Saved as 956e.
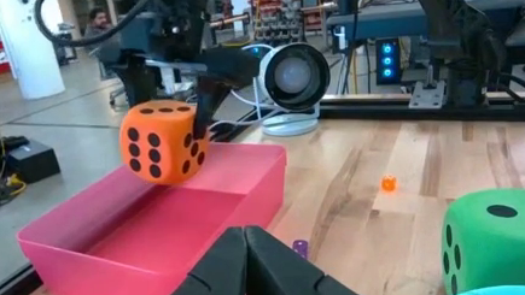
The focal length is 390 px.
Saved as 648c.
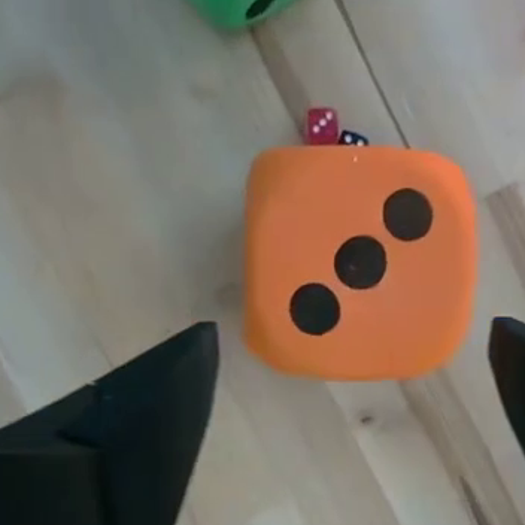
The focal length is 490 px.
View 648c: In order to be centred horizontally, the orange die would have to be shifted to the left.
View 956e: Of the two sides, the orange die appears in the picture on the left.
